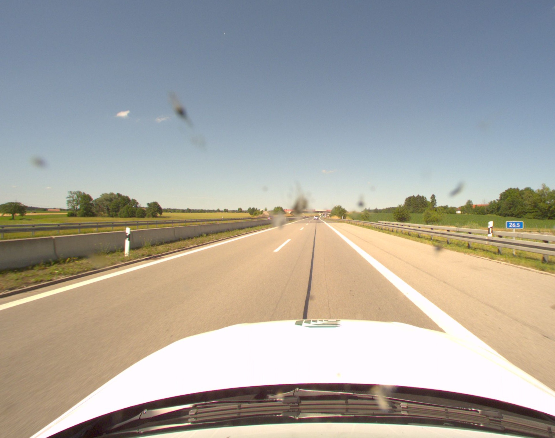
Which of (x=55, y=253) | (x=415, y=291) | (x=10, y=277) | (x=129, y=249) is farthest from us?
(x=129, y=249)

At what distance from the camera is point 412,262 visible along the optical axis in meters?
8.30

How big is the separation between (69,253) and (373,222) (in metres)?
26.6

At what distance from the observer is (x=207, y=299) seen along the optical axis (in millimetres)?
5291

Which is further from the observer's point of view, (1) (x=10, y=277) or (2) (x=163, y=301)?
(1) (x=10, y=277)

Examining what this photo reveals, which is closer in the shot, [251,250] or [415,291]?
[415,291]

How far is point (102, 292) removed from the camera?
247 inches

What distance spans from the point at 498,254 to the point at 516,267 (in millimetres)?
1602

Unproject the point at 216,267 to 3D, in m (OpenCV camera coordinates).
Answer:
(-1.74, 1.43, 8.65)

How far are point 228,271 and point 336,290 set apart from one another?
346cm

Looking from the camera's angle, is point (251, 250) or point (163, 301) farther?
point (251, 250)

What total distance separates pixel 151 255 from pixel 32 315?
682 cm

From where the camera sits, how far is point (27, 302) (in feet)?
19.0

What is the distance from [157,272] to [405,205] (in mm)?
76168

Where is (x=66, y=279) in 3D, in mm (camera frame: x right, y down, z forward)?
(-5290, 1508, 7952)

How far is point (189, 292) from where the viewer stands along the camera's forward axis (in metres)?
5.85

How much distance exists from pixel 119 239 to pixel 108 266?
2893 millimetres

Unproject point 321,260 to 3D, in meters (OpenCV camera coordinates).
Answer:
(1.55, 1.38, 9.36)

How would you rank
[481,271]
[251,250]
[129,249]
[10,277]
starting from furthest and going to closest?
1. [251,250]
2. [129,249]
3. [10,277]
4. [481,271]

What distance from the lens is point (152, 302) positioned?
5255 mm

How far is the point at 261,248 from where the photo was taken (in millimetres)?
13348

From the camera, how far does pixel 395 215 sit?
7444 cm

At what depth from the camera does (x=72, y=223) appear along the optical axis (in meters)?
26.9
